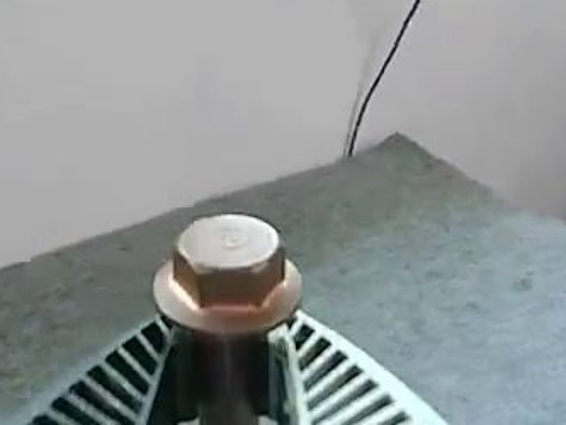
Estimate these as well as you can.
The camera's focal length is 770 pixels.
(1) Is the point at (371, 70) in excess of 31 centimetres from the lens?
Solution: yes
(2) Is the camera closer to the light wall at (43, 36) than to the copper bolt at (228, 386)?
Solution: no
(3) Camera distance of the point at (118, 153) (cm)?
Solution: Approximately 50.6 centimetres.
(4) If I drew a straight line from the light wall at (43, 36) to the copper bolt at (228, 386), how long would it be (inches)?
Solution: Around 14.5 inches, point to point.
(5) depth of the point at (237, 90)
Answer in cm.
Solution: I'd say 55.8 centimetres.
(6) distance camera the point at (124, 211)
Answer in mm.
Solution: 531 millimetres from the camera.
